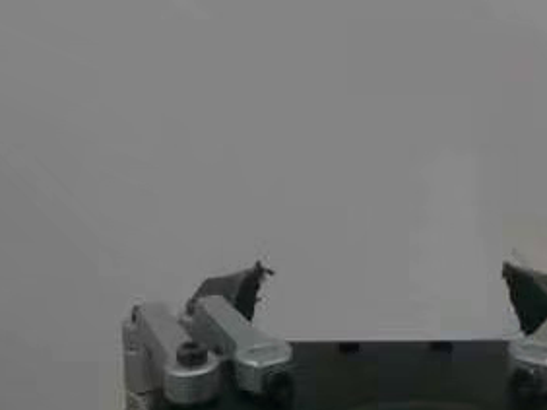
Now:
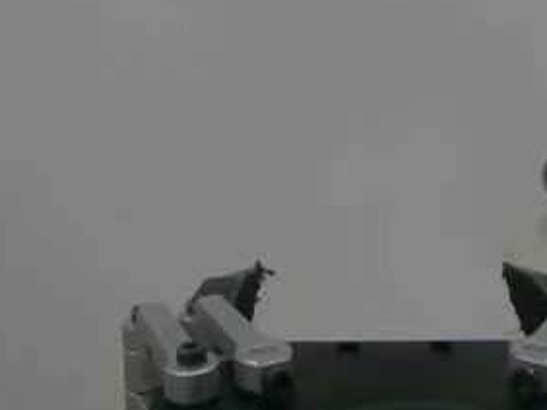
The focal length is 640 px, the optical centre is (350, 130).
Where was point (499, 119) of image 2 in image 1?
[512, 116]
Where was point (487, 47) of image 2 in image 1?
[504, 42]
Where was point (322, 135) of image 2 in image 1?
[331, 122]
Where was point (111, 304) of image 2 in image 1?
[109, 282]
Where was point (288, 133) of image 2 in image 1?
[296, 119]
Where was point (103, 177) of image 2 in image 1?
[107, 154]
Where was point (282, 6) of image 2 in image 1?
out of view
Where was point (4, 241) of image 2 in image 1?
[5, 214]
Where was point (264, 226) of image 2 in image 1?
[267, 212]
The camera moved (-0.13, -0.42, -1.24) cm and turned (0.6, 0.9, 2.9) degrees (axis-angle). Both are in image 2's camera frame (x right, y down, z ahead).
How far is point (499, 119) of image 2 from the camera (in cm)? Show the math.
In image 1: (512, 116)
Lens distortion: small
Corrected for the turn = (512, 116) rotated by (-0.6, -0.9, -2.9) degrees = (501, 115)
Shift in y = 115 - 119 = -4 px, too small to triangulate
Estimated depth ≈ 67.3 cm
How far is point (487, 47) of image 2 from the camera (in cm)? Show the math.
In image 1: (504, 42)
Lens distortion: small
Corrected for the turn = (504, 42) rotated by (-0.6, -0.9, -2.9) degrees = (489, 42)
Shift in y = 42 - 47 = -5 px, too small to triangulate
Estimated depth ≈ 66.2 cm
